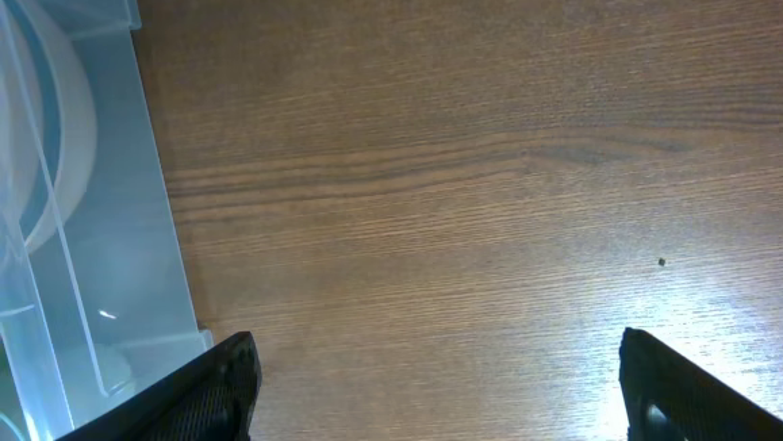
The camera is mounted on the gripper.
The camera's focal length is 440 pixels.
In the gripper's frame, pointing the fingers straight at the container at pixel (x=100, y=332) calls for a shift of 23.0 cm left and 14.1 cm down.
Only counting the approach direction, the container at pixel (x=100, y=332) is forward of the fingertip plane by 16.3 cm.
